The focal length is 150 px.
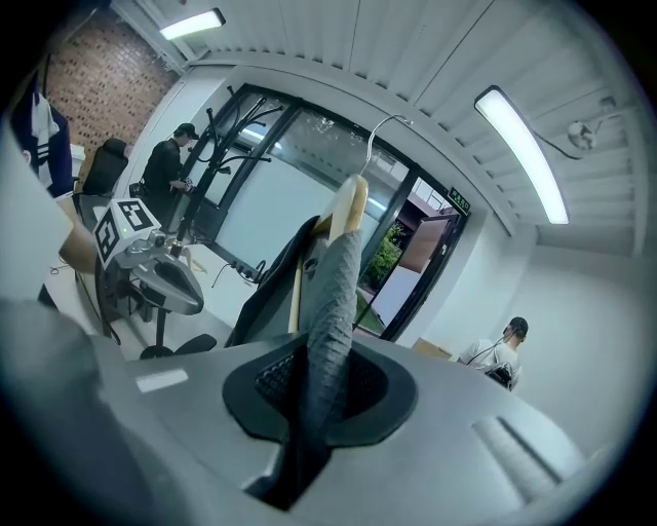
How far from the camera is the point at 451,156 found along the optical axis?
3.658ft

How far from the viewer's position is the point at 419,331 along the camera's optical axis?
58.18 inches

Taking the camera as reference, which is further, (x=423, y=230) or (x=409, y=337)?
(x=423, y=230)

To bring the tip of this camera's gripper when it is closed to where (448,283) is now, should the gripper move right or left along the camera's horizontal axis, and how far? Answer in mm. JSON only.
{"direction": "right", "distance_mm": 1326}

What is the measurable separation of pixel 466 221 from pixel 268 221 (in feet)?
7.84

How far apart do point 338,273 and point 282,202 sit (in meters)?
1.68

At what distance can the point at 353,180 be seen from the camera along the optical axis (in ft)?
0.41

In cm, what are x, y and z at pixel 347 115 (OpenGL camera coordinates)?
(20.7, 158.7, -133.6)

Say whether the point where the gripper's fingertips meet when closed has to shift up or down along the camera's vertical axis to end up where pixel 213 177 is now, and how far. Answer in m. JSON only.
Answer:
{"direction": "up", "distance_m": 0.398}

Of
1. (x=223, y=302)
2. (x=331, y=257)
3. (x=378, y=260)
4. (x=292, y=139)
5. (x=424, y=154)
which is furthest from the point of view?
(x=378, y=260)

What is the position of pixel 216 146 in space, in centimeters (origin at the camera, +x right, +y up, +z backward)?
(-45.9, 46.1, -46.3)

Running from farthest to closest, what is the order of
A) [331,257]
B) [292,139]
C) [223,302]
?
[292,139], [223,302], [331,257]

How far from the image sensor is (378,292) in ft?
8.11

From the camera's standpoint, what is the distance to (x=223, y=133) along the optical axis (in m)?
1.35

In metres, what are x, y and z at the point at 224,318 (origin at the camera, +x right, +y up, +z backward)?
(-0.688, -0.394, -0.871)

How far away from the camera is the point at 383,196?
1588 mm

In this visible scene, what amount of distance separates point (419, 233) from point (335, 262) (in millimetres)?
2609

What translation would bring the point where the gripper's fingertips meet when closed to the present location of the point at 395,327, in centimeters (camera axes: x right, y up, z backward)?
(84.7, -79.8, -165.3)

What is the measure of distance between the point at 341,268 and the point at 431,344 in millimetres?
1966

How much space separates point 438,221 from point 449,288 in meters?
1.06

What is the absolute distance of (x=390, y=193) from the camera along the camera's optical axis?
5.198ft

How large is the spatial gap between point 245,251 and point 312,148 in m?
1.38

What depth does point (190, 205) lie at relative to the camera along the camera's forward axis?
0.50 m

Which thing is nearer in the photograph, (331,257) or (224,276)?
(331,257)

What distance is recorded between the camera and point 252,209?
1.58m

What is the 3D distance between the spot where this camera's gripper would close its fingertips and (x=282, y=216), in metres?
1.65

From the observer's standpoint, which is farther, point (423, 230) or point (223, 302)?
point (423, 230)
